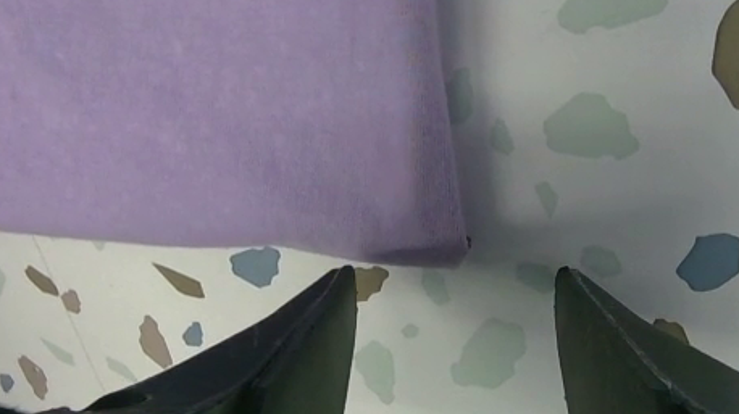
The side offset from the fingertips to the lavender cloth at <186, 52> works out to 0.06 metres to the left.
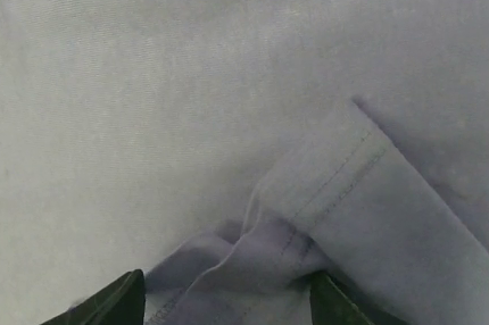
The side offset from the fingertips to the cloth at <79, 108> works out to 0.06 metres to the left.
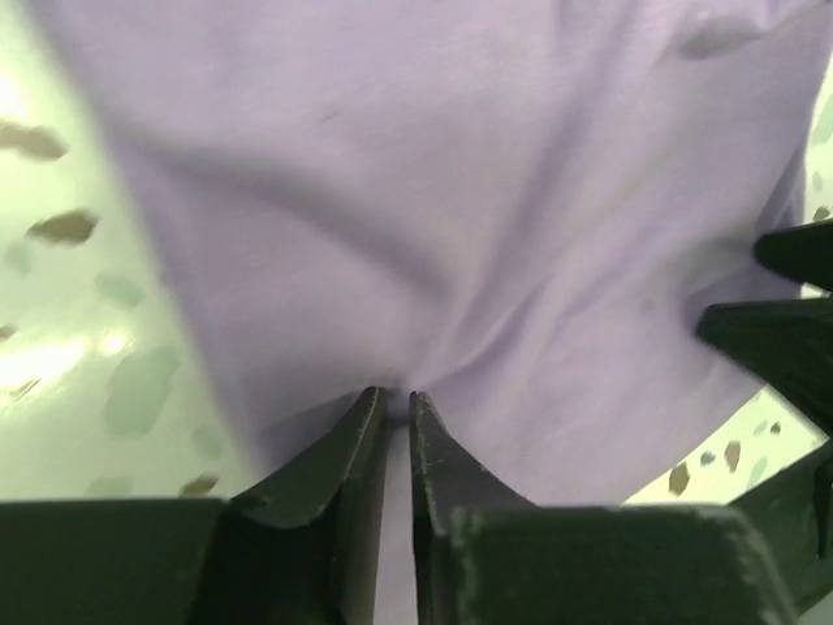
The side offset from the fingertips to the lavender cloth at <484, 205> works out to 0.03 metres to the right.
